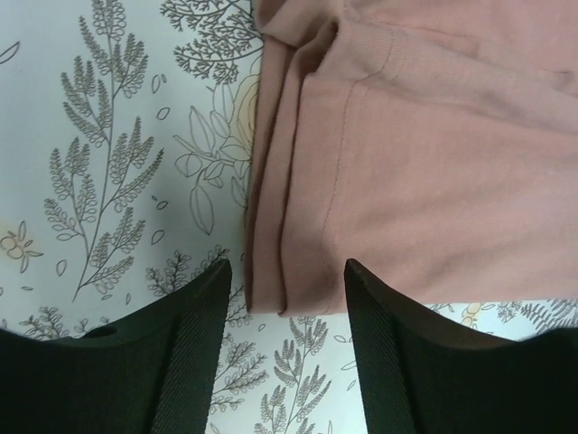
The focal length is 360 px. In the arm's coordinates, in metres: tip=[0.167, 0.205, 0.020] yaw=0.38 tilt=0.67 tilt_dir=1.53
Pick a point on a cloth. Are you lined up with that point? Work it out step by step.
Cloth: at (416, 151)
Spot straight below the gripper: (286, 266)
Offset right in the picture: about 0.066 m
Offset up in the picture: about 0.046 m
Picture right, in the arm's axes = (cos(yaw), sin(yaw)) = (cos(0.38), sin(0.38)) = (0.929, 0.371)
Picture up, in the arm's axes = (-sin(yaw), cos(yaw)) = (-0.371, 0.929)
Move = offset right * picture right + offset up * picture up = 0.066 * (0.929, 0.371) + 0.046 * (-0.371, 0.929) = (0.044, 0.067) m
New position = tip + move = (0.167, 0.205) + (0.044, 0.067) = (0.211, 0.272) m
Length of the move = sqrt(0.044^2 + 0.067^2) = 0.080 m
Lined up (within 0.02 m)? 0.080 >= 0.02, so no
